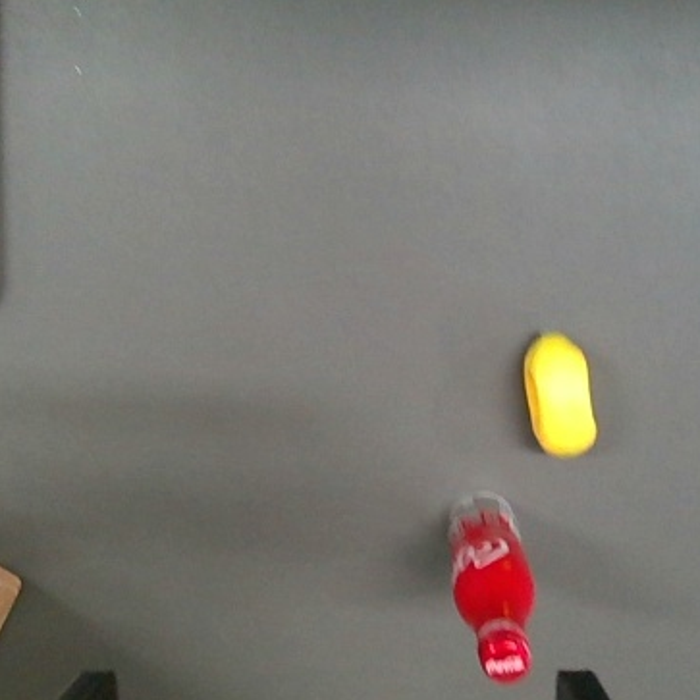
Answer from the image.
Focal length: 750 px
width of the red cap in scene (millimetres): 27
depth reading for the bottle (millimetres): 453
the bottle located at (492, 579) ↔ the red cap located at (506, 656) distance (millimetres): 62
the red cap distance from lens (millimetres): 399
